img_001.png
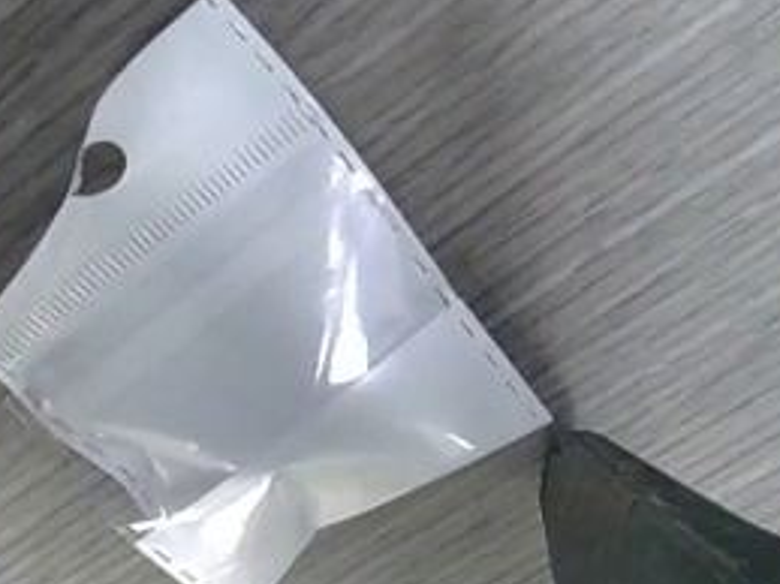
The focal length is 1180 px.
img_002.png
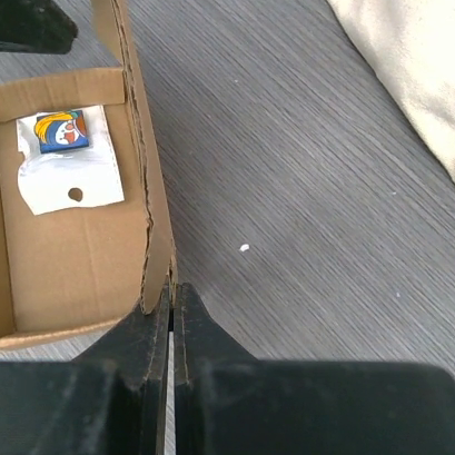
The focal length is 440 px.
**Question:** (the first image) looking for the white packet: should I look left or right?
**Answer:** left

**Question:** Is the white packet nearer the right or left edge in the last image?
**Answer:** left

